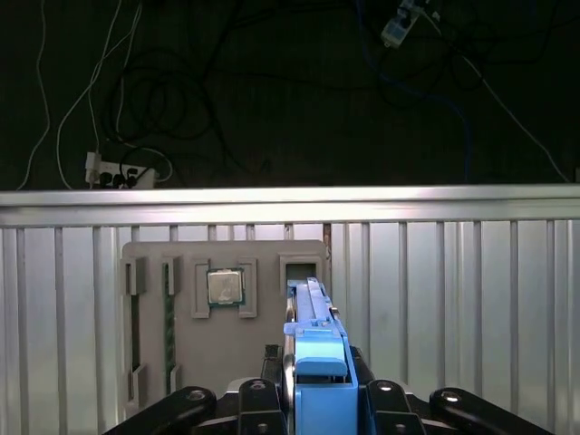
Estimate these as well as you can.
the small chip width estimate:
3 centimetres
